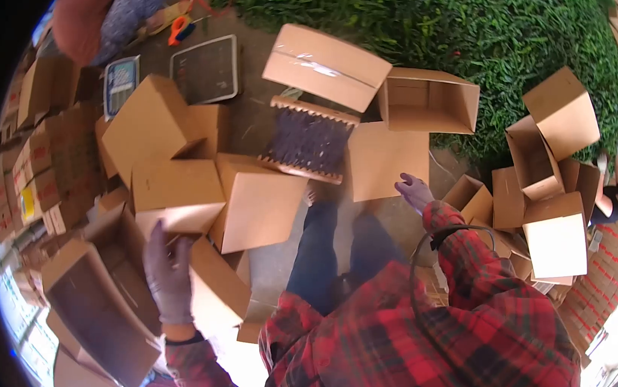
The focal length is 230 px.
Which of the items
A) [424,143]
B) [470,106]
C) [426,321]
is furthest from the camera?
[424,143]

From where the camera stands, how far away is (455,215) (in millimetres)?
393

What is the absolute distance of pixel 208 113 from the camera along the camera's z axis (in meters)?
0.79

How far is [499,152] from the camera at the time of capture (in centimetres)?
93.2

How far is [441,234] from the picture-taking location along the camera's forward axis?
1.263 ft

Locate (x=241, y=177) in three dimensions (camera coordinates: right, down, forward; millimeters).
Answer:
(-210, -50, 696)

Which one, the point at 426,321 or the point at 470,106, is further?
the point at 470,106

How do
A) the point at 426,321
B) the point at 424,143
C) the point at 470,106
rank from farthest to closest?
the point at 424,143 → the point at 470,106 → the point at 426,321

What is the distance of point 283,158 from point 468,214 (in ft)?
2.92

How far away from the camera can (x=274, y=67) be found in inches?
24.50

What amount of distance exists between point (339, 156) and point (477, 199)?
27.98 inches

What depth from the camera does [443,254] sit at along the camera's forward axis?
0.36 m

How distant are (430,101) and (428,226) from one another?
71.7cm

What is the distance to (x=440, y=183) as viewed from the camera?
111.3 centimetres

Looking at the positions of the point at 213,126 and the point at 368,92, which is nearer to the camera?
the point at 368,92

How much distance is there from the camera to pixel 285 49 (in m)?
0.59

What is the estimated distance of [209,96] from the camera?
85.7cm

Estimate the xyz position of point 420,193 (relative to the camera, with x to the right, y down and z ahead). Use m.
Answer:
(0.250, -0.003, 0.481)

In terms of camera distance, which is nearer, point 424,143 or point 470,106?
point 470,106

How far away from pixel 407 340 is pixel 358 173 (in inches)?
28.59

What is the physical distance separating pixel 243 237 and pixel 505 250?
1.00m

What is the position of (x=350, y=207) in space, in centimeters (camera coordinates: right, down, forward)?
(22.3, 7.8, 124.6)

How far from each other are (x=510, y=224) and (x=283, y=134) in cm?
108.9
